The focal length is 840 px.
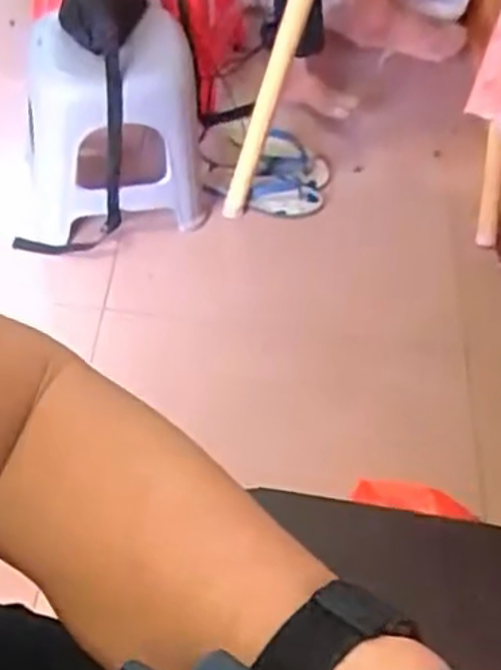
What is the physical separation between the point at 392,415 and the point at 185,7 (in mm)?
866

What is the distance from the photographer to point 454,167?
5.935 ft

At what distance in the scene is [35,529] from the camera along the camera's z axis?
0.303 m

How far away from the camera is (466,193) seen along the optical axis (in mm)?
1757

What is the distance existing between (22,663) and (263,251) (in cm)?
122.5

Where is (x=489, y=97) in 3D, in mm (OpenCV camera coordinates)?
(349, -350, 1303)

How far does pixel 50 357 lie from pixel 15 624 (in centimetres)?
22.8

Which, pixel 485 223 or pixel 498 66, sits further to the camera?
pixel 485 223

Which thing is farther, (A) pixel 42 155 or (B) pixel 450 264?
(B) pixel 450 264

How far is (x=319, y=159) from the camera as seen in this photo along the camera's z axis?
5.841ft

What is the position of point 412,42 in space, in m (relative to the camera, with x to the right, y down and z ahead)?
(0.338, -0.619, 1.852)

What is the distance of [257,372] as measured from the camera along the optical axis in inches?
64.12

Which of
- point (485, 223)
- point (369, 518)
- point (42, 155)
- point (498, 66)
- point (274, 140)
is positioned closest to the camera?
point (369, 518)

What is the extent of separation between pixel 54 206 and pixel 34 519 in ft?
4.105

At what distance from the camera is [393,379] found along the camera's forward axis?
1.546 metres

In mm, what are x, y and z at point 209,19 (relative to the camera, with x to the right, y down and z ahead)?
(-94, -688, 1856)

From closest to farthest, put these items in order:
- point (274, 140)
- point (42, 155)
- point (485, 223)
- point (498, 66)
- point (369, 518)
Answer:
point (369, 518) < point (498, 66) < point (42, 155) < point (485, 223) < point (274, 140)

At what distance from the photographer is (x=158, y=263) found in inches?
64.59

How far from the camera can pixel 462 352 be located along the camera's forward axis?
1529 mm

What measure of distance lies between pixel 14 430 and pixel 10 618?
0.199 meters

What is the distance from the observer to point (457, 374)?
1.520 metres

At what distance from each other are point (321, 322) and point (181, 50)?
567 mm

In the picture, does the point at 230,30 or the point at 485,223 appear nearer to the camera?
the point at 485,223
